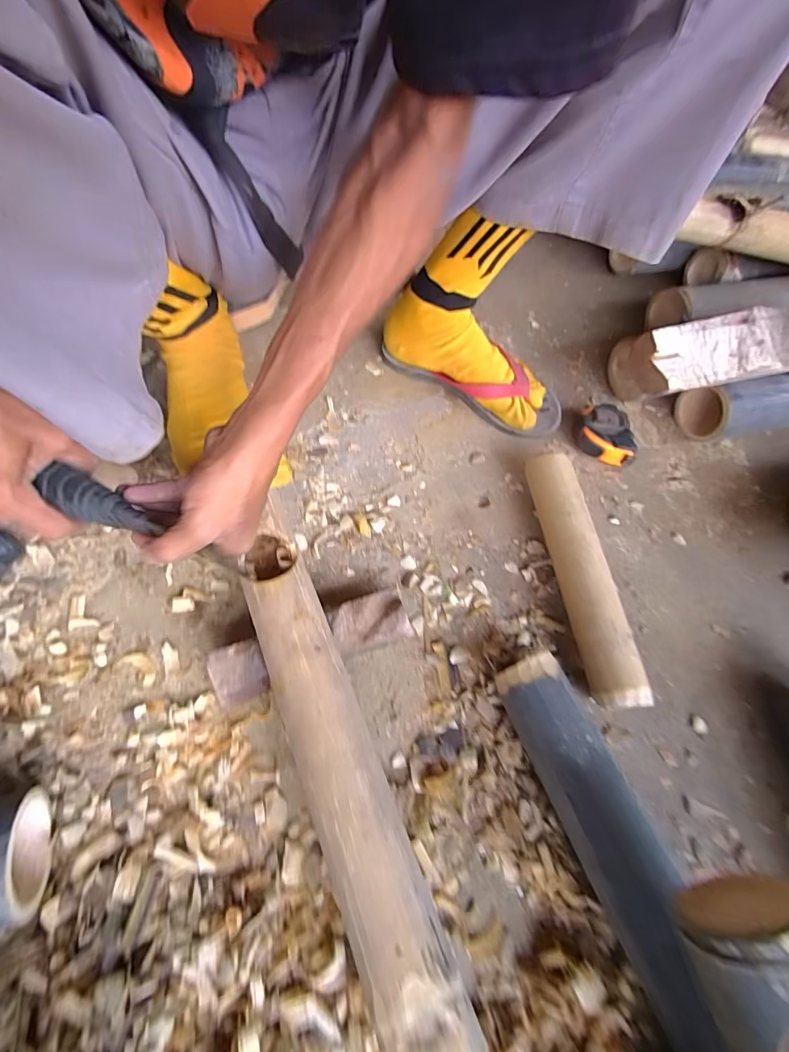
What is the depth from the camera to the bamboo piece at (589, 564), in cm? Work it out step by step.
Edge pixels: (541, 453), (626, 708)
Real span across the view ≈ 26.0 cm
Span in the image = √((626 − 541)² + (708 − 453)²) = 269 px
Focal length ≈ 460 px
Depth = focal length × real span / span in the image = 460 × 26.0 / 269 = 44.5 cm
